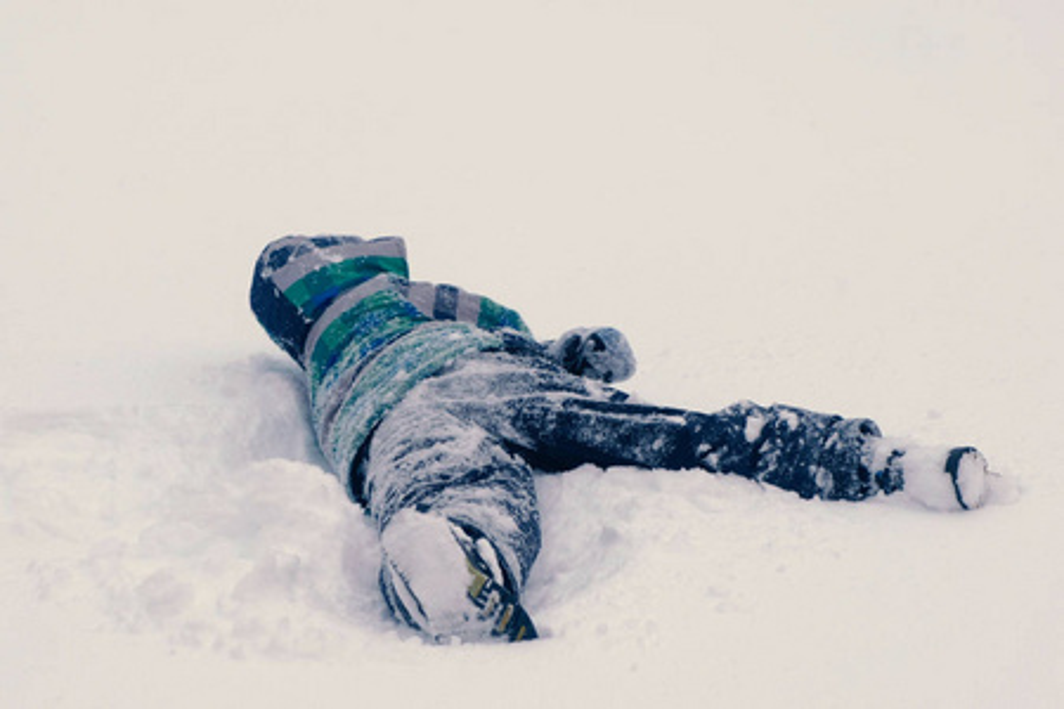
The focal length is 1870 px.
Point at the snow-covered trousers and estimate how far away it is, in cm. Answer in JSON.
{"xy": [571, 428], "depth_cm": 225.6}
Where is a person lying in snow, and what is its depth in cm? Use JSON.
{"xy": [514, 421], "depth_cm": 226.6}
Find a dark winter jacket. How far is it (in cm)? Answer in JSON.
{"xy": [367, 329], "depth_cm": 242.1}
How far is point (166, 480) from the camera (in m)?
2.220
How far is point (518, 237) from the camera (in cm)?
332.0
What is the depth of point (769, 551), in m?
2.023
